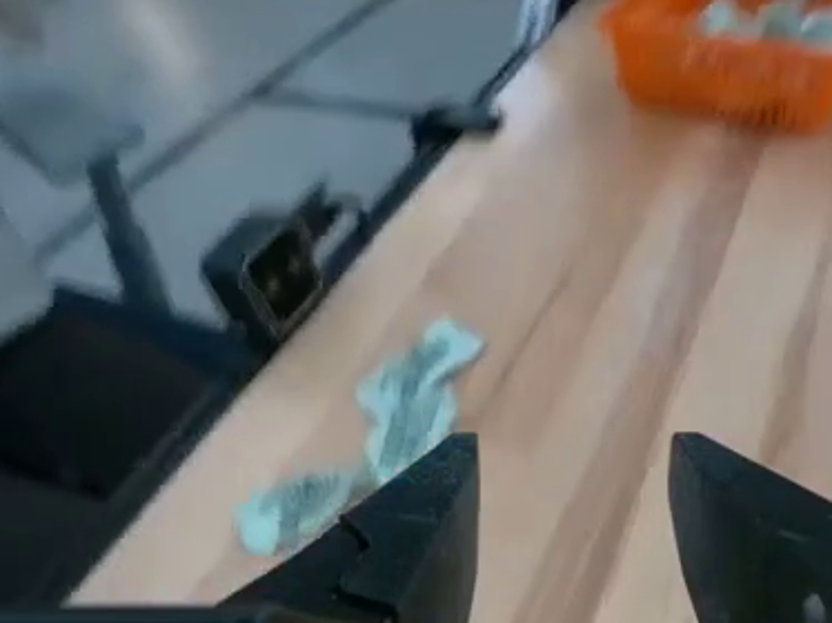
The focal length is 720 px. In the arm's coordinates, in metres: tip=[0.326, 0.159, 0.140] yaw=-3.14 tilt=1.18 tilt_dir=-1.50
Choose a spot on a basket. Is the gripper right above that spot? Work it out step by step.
Basket: at (761, 81)
Where the gripper would land: below the image
Gap right in the image ≈ 0.121 m
Gap up in the image ≈ 0.329 m
Image right, in the arm's axes = (cos(yaw), sin(yaw)) = (cos(-3.14), sin(-3.14)) = (-1.000, -0.002)
Image up, in the arm's axes = (-sin(yaw), cos(yaw)) = (0.002, -1.000)
Move = gap right × image right + gap up × image up = 0.121 × (-1.000, -0.002) + 0.329 × (0.002, -1.000) = (-0.120, -0.329) m
New position = tip + move = (0.326, 0.159) + (-0.120, -0.329) = (0.206, -0.170) m
Distance to move = √((-0.120)² + (-0.329)²) = 0.350 m
Lined up (within 0.02 m)? 0.350 ≥ 0.02, so no
